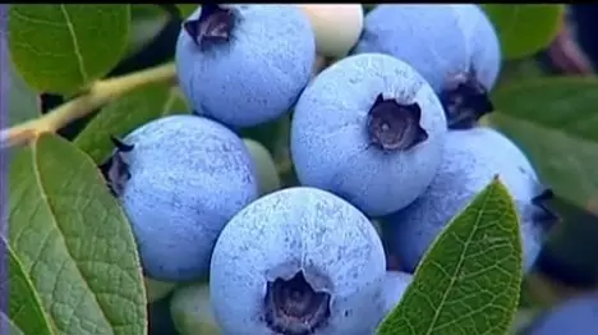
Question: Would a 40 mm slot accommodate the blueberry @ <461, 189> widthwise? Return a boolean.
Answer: true

